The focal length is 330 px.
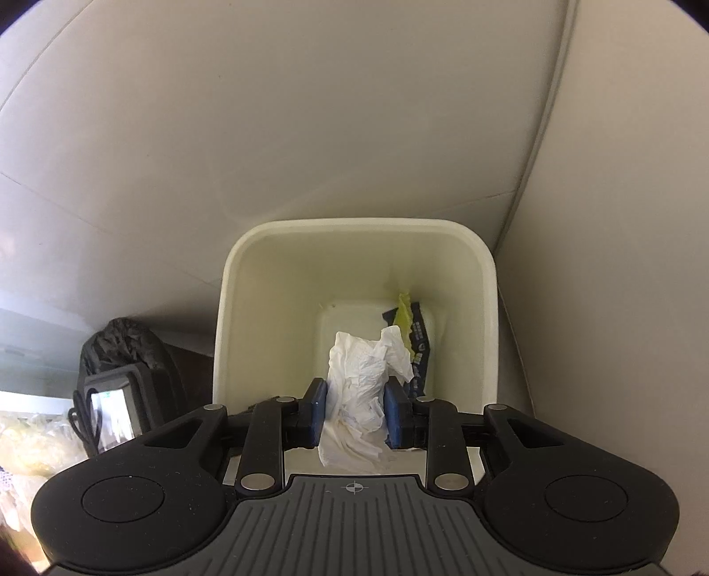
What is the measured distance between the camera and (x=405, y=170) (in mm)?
237

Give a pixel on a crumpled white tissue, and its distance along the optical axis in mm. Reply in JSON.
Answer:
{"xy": [366, 382], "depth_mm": 122}

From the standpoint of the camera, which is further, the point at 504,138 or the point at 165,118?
the point at 504,138

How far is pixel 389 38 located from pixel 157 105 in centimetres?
12.7

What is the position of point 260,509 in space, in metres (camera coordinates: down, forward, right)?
(0.036, 0.049, -0.016)

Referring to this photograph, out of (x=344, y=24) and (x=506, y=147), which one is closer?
(x=344, y=24)

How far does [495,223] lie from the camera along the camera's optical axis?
33.9 centimetres

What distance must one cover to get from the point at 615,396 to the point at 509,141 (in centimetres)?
22.7

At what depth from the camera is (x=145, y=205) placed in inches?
8.13

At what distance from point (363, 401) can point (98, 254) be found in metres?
0.271

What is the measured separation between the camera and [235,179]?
8.35 inches

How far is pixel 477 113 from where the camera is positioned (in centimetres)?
18.7

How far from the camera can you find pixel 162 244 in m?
0.259

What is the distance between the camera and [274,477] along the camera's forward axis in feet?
0.192

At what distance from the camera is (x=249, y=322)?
29.8 centimetres

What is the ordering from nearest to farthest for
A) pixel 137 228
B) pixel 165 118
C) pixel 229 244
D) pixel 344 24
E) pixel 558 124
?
pixel 344 24
pixel 165 118
pixel 558 124
pixel 137 228
pixel 229 244

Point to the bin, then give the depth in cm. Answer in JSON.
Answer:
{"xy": [235, 318], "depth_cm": 28.2}

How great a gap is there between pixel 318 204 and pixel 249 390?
176mm

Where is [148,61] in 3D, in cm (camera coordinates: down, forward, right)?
(-12.0, 10.7, -10.0)

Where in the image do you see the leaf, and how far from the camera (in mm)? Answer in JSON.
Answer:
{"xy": [405, 313], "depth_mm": 396}

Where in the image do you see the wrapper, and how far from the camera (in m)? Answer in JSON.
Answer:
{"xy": [419, 350], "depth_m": 0.389}
